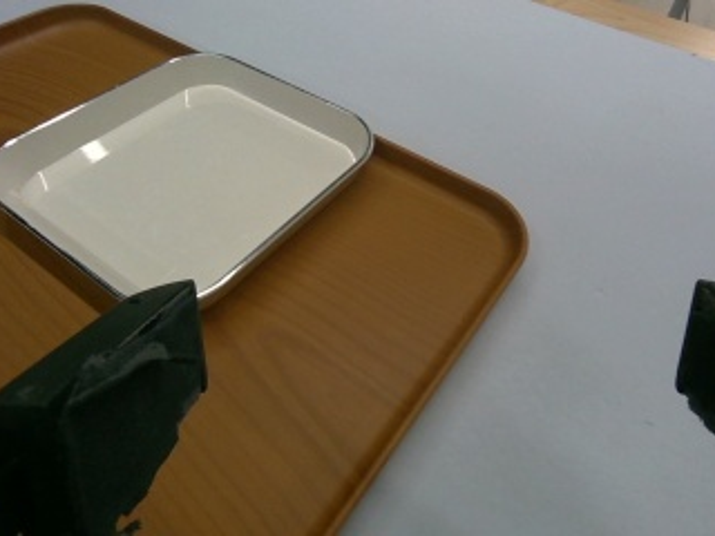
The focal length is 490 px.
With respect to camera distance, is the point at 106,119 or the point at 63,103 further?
the point at 63,103

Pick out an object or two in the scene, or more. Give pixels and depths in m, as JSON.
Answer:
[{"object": "tray", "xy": [349, 324], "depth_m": 0.211}]

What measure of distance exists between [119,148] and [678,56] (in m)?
0.385

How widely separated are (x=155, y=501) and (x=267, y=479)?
3.8 centimetres

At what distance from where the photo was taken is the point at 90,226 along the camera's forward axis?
0.817ft

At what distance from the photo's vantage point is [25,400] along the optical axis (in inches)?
2.24

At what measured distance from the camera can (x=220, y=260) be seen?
0.766 ft

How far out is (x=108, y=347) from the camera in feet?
0.220

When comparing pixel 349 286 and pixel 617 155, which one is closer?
pixel 349 286

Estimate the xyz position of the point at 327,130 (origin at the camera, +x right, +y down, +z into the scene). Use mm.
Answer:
(-17, -80, 284)

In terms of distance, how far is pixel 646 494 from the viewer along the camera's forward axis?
16.7 cm

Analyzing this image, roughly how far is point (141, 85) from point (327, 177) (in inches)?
5.00

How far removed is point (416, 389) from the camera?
193 millimetres

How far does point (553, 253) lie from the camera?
9.20 inches

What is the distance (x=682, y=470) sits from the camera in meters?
0.171

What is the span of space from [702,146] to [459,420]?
238 millimetres

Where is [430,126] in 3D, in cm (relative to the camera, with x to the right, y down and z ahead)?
(4.5, -8.7, 29.5)

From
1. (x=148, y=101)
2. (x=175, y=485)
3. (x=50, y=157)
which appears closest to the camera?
(x=175, y=485)
